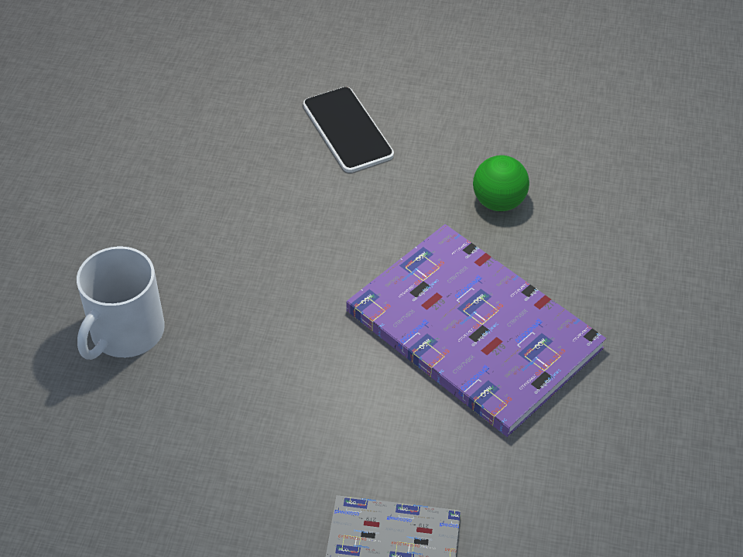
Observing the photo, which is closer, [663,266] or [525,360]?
[525,360]

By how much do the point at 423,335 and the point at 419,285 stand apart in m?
0.07

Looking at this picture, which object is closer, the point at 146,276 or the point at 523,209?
the point at 146,276

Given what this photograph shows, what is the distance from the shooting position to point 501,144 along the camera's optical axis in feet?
5.31

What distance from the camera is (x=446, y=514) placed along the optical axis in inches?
50.11

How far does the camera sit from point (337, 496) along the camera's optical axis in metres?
1.29

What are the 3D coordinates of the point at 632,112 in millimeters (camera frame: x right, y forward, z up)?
(336, 1657, 214)

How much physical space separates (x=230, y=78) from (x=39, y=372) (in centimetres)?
50.5

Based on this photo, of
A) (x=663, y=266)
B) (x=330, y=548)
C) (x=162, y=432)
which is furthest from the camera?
(x=663, y=266)

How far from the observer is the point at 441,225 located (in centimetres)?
153.0

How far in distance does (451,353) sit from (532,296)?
122mm

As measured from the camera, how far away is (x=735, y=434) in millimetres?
1345

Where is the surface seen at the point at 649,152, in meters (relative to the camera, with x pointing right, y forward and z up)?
(0.348, 1.610, 0.157)

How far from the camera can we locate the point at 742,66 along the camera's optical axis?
5.624ft

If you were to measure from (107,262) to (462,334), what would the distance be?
0.39 m

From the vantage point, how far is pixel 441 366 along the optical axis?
1377mm

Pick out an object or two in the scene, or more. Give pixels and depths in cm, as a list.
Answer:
- ball (501, 183): 149.6 cm
- book (476, 328): 141.0 cm

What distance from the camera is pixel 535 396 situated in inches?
53.27
